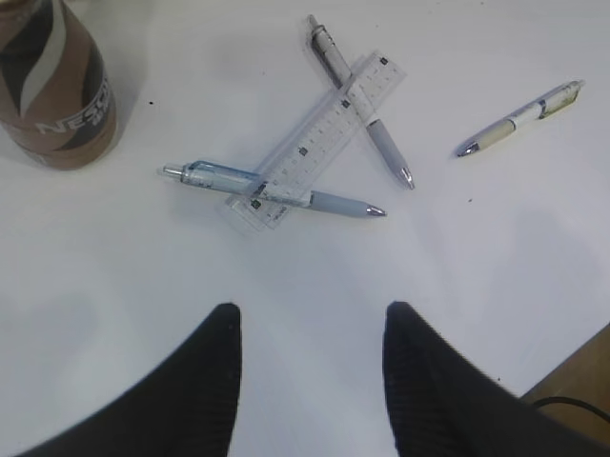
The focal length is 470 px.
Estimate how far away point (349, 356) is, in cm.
29.5
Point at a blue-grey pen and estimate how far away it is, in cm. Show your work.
Pixel: (202, 173)
Edge pixels: (165, 166), (385, 212)
Apparent size = √((385 - 165)² + (212 - 166)²) = 225 px
Physical size ≈ 14.8 cm
Distance from the camera = focal length · physical size / apparent size = 470 · 14.8 / 225 = 30.9 cm
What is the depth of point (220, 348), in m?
0.094
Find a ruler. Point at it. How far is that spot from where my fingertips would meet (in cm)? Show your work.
Where the fingertips would meet: at (314, 336), depth ≈ 12.0 cm
Ruler: at (291, 170), depth ≈ 30.7 cm
Ahead = object depth - fingertip depth = 30.7 - 12.0 = 18.7 cm
Right of the fingertips ≈ -1.2 cm
Down from the fingertips ≈ -6.0 cm
Total distance = √(ahead² + right² + down²) = √(18.7² + (-1.2)² + (-6.0)²) = 19.7 cm
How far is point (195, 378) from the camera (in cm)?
8.3
